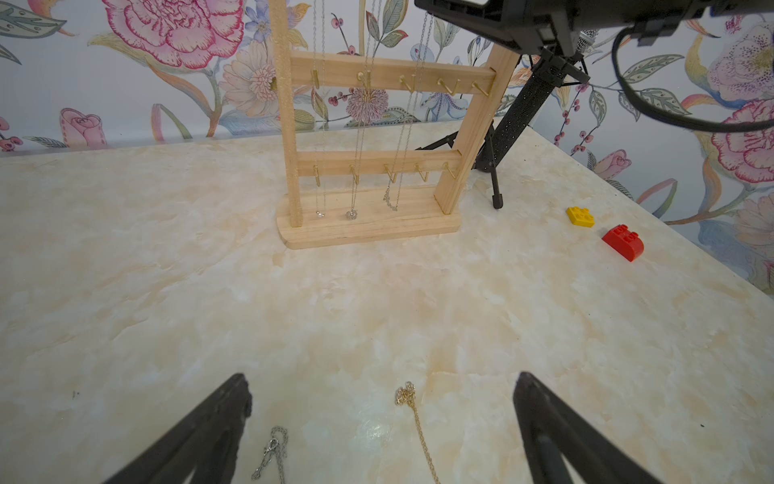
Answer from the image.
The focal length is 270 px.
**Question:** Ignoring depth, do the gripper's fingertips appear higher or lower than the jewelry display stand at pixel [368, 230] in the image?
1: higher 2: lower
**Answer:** 2

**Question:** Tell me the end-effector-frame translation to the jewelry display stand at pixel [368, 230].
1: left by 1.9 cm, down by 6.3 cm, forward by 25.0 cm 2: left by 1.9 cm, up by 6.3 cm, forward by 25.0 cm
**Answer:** 1

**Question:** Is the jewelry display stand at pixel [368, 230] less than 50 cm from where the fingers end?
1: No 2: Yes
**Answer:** 2

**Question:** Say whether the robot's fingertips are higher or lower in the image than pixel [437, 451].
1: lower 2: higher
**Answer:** 2

